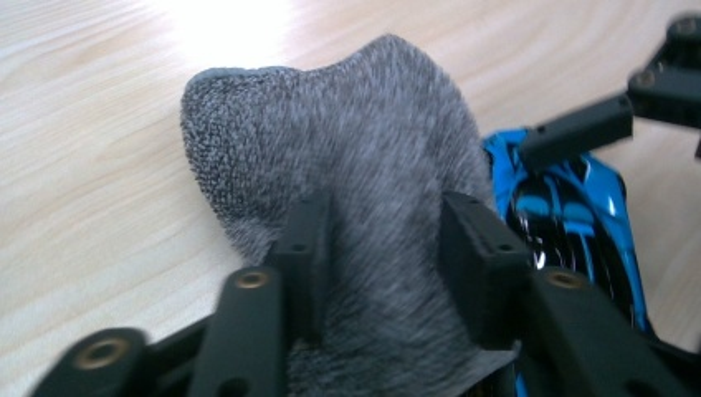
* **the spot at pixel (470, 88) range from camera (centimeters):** 20.5
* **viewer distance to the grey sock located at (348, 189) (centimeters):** 9.7
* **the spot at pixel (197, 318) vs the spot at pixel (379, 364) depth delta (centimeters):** 4.5
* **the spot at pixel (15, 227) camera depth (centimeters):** 14.3
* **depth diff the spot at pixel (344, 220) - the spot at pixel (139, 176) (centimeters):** -6.2
